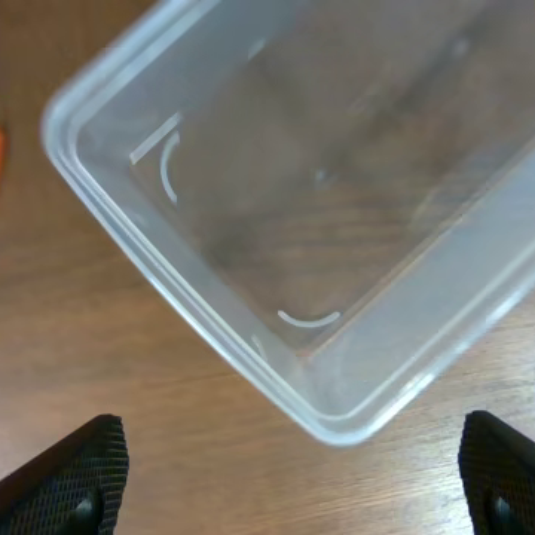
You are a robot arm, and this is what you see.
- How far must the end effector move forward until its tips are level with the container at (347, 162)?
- The gripper's remaining advance to be level with the container at (347, 162) is 8.8in.
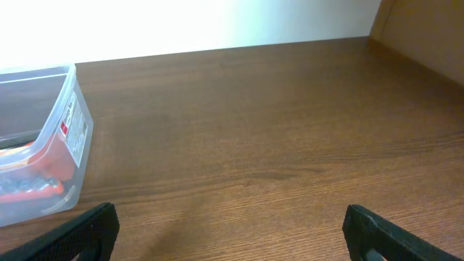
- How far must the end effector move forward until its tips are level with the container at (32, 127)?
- The gripper's remaining advance to be level with the container at (32, 127) is 9.7in.
